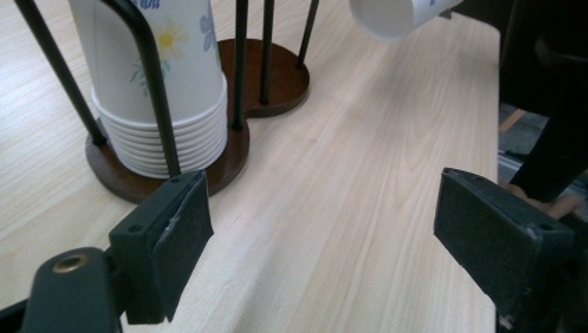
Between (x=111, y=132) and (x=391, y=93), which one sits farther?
(x=391, y=93)

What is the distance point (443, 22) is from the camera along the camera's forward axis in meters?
0.435

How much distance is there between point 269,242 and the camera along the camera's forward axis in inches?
7.22

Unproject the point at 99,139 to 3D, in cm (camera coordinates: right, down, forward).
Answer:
(-12.5, -1.7, 19.1)

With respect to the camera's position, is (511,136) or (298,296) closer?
(298,296)

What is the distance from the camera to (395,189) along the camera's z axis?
0.225m

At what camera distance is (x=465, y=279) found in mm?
187

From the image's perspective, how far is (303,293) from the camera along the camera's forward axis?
0.549 feet

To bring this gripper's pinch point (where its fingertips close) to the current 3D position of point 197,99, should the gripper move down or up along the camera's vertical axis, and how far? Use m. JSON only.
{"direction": "up", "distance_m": 0.042}

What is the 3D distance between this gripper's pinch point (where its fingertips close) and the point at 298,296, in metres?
0.083

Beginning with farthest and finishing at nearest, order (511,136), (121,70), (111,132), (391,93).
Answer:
(511,136) > (391,93) > (111,132) > (121,70)

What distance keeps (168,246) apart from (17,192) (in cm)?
17.3

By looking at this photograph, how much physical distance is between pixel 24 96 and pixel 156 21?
7.17 inches

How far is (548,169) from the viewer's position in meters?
0.416

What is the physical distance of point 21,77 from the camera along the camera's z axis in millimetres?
237

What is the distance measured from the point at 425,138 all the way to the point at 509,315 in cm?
21.9

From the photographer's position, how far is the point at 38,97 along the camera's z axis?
226mm

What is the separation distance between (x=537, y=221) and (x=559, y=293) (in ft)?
0.048

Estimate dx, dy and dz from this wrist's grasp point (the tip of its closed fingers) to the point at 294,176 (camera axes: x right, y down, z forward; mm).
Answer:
(-9, 0, 104)

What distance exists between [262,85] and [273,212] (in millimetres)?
100

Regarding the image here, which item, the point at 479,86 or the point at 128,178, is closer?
the point at 128,178

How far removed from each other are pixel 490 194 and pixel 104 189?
20.3cm

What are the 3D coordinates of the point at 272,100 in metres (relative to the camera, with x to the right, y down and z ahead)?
(-0.018, -0.055, 0.250)

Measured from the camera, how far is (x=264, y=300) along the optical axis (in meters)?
0.162

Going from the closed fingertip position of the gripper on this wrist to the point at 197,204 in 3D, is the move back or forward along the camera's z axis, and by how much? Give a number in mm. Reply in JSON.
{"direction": "back", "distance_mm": 23}

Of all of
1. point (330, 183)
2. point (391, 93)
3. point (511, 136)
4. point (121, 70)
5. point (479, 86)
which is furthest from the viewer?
point (511, 136)

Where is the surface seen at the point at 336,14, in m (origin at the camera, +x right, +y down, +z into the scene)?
(0.055, -0.201, 0.397)
